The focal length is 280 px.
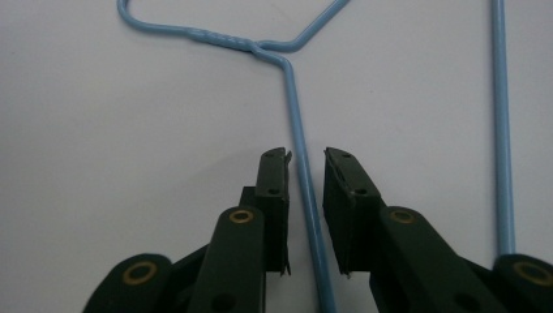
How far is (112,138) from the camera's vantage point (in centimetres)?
12.1

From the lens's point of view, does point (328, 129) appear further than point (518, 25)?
No

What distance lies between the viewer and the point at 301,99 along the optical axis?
5.11 inches

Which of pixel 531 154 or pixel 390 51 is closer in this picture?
pixel 531 154

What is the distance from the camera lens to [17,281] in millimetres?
99

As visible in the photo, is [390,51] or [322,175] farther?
[390,51]

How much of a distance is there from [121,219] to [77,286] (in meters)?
0.025

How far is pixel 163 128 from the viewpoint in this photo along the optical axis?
4.85 inches

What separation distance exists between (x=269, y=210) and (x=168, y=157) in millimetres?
64

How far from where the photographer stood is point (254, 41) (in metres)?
0.143

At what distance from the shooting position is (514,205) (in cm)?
11.0

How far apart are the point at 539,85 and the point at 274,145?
12.9cm

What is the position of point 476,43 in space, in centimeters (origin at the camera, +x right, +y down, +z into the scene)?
(10.3, -5.8, 14.4)

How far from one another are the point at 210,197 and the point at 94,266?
0.154 ft

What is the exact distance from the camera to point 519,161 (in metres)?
0.118

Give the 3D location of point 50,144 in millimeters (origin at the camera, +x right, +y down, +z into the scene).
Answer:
(-97, -5, 120)

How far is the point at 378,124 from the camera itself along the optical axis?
0.408 ft
